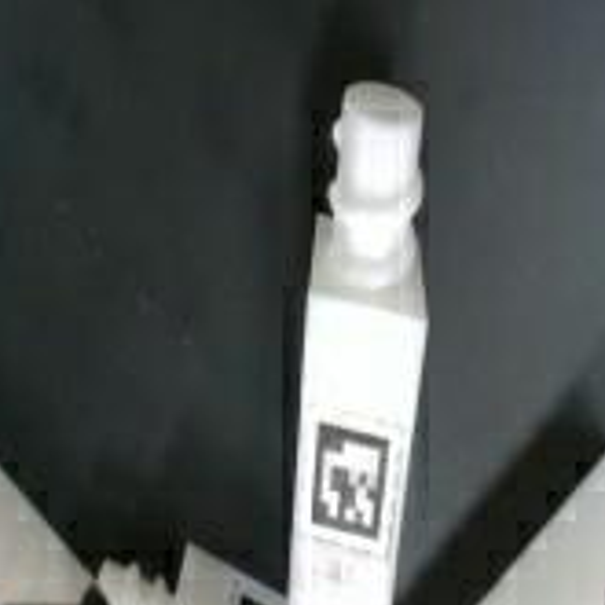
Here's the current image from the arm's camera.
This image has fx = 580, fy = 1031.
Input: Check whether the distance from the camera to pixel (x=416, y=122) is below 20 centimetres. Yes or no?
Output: yes
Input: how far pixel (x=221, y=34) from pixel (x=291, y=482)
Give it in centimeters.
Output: 8.5 centimetres or so.
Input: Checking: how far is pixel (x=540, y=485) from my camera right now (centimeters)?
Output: 18.7 centimetres.
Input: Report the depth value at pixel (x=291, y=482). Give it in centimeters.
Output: Looks like 19.6 centimetres.
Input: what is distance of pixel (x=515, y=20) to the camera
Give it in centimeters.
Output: Around 15.3 centimetres.
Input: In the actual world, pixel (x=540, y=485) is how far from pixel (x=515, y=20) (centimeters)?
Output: Around 8.6 centimetres, point to point.
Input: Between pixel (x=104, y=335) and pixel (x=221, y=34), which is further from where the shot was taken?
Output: Pixel (x=104, y=335), by depth.
